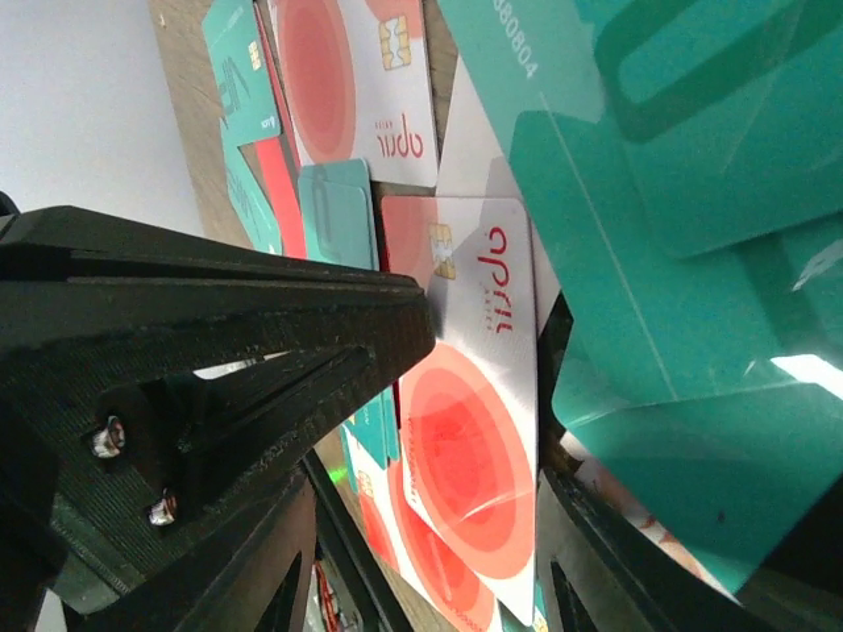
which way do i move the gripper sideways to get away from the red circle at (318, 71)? Right.
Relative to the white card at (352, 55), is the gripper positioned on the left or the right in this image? Right.
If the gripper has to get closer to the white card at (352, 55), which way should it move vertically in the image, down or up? Up.
